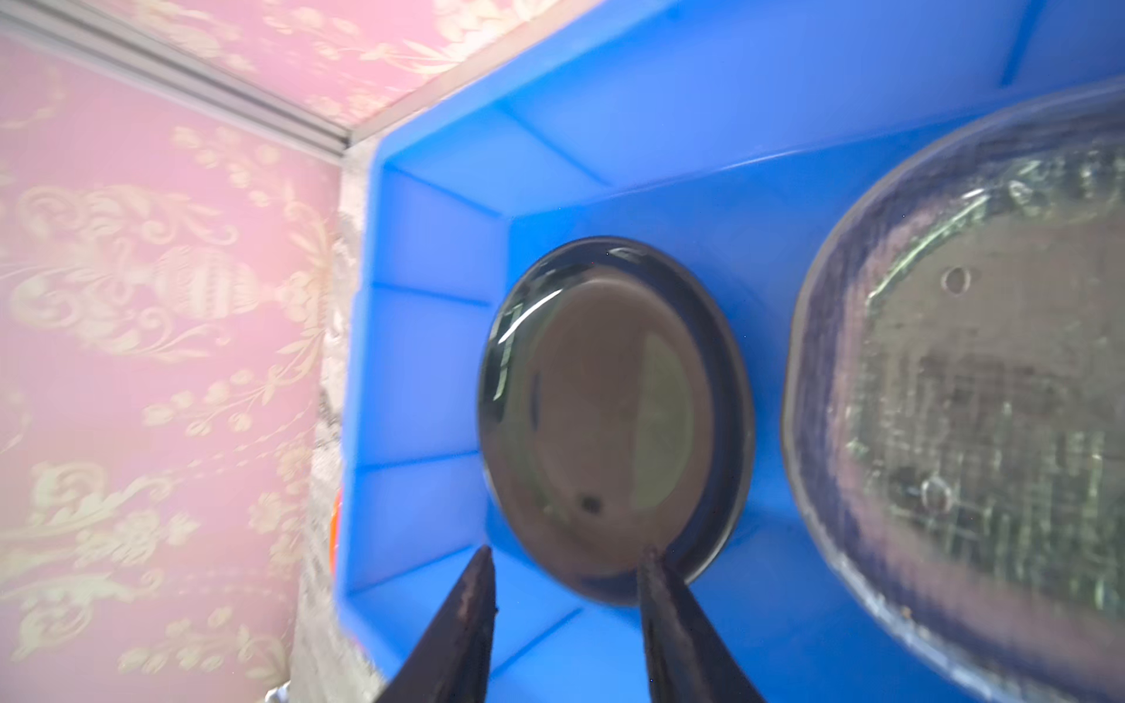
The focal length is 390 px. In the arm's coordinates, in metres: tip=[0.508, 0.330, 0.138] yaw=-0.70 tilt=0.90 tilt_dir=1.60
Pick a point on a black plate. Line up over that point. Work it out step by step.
Black plate: pixel (607, 419)
Spot straight below the gripper: (690, 511)
Gap right in the image ≈ -0.039 m
Gap up in the image ≈ 0.032 m
Image right, in the arm's axes = (cos(yaw), sin(yaw)) = (cos(-0.70), sin(-0.70)) = (0.765, -0.644)
Image up, in the arm's axes = (-sin(yaw), cos(yaw)) = (0.644, 0.765)
Move = gap right × image right + gap up × image up = -0.039 × (0.765, -0.644) + 0.032 × (0.644, 0.765) = (-0.009, 0.050) m
New position = tip + move = (0.508, 0.330) + (-0.009, 0.050) = (0.499, 0.380) m
Length of the move = √((-0.009)² + 0.050²) = 0.051 m
Lined up before the move (within 0.02 m)? 0.051 ≥ 0.02, so no
